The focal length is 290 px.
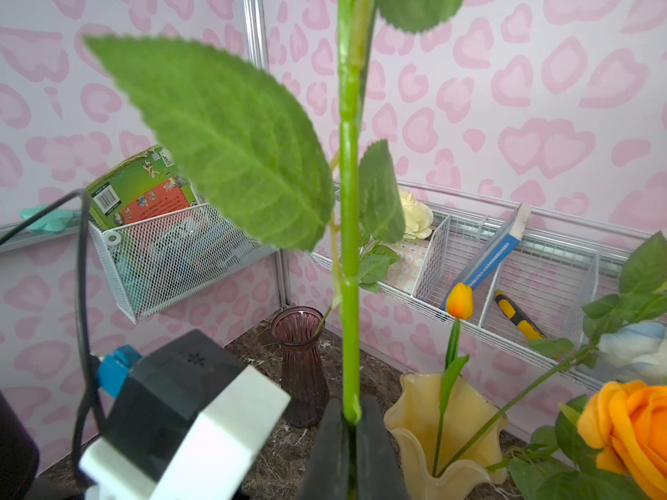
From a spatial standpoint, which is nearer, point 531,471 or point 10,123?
point 531,471

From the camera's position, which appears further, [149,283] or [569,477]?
[149,283]

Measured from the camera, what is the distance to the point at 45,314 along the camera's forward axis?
0.538 metres

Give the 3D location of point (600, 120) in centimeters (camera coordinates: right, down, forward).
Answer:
(36.0, -16.2, 37.7)

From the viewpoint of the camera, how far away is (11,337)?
0.513 m

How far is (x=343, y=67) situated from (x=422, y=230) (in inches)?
15.74

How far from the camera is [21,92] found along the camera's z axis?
0.448 metres

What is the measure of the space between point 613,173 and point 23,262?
912mm

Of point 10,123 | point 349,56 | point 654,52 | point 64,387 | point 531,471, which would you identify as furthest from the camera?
point 64,387

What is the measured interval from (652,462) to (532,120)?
0.415 m

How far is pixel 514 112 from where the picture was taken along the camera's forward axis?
0.435 meters

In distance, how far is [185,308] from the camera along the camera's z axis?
0.734 m

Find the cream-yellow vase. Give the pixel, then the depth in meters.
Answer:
(419, 420), 0.417 meters

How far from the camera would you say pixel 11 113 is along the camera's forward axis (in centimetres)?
44.6

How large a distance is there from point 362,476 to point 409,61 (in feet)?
1.935

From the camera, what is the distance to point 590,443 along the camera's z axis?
17.9 centimetres

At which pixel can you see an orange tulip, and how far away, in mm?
(459, 301), 383 mm

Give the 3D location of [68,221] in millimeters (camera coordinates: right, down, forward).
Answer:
(-393, -39, 449)

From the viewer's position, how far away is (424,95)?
20.36 inches
